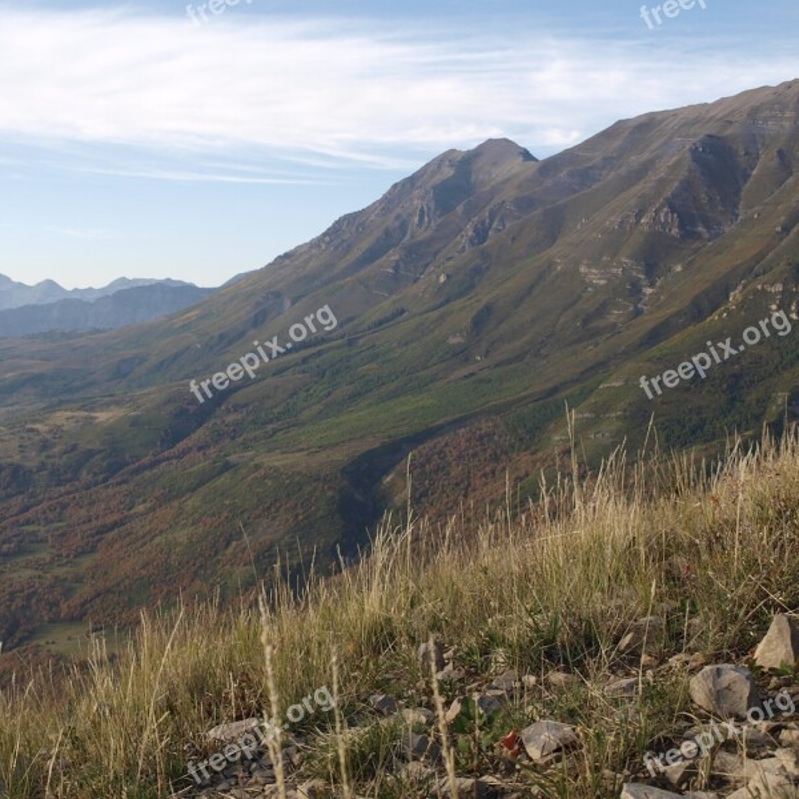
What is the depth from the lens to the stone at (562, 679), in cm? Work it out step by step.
Edge pixels: (546, 676), (578, 681)
Real span across the view ≈ 21.3 cm
Apparent span = sqrt((578 - 546)^2 + (681 - 676)^2) = 32 px
Focal length ≈ 760 px
Distance from the camera = focal length * real span / apparent span = 760 * 21.3 / 32 = 505.9 cm
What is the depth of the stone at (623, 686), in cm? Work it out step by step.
Edge pixels: (604, 688), (638, 687)
Real span across the view ≈ 20.9 cm
Apparent span = sqrt((638 - 604)^2 + (688 - 687)^2) = 34 px
Distance from the camera = focal length * real span / apparent span = 760 * 20.9 / 34 = 467.2 cm
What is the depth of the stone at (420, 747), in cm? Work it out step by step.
Edge pixels: (400, 746), (439, 746)
Real span across the view ≈ 22.7 cm
Apparent span = 439 - 400 = 39 px
Distance from the camera = focal length * real span / apparent span = 760 * 22.7 / 39 = 442.4 cm
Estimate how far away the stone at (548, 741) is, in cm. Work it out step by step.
Edge pixels: (525, 752), (572, 726)
Real span across the view ≈ 29.0 cm
Apparent span = sqrt((572 - 525)^2 + (752 - 726)^2) = 54 px
Distance from the camera = focal length * real span / apparent span = 760 * 29.0 / 54 = 408.1 cm
